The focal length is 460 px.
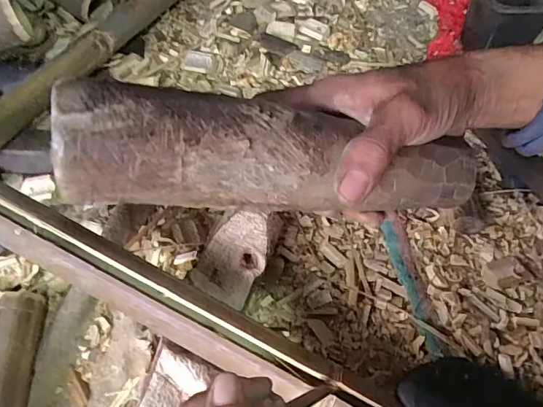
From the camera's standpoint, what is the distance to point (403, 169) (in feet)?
0.921

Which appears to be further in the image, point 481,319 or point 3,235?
point 481,319

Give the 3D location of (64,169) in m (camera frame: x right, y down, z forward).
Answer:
(-0.099, -0.016, 0.225)

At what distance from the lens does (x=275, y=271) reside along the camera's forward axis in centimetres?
57.1

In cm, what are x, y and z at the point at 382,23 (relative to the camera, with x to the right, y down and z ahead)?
(20.4, -32.8, 83.2)

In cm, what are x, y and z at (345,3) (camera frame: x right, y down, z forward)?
(13.7, -36.9, 84.3)

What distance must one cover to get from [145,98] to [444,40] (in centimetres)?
70.8

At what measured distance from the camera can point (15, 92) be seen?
59.8cm

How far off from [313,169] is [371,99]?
0.062 m

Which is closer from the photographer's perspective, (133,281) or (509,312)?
(133,281)

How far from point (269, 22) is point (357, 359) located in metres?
0.573

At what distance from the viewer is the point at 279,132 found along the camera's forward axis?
0.847 feet

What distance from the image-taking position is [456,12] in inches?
32.45

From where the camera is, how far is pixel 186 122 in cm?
24.2

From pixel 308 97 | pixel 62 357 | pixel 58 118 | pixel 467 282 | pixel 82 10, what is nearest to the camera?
pixel 58 118

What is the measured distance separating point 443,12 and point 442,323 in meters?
0.592

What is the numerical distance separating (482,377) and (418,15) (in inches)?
25.41

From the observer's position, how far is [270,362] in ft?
1.430

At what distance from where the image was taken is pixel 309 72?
757mm

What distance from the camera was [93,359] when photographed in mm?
511

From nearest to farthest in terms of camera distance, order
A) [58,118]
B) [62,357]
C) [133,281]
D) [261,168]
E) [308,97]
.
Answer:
[58,118] < [261,168] < [308,97] < [133,281] < [62,357]

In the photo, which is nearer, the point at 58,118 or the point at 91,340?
the point at 58,118

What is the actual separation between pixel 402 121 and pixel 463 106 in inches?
2.17
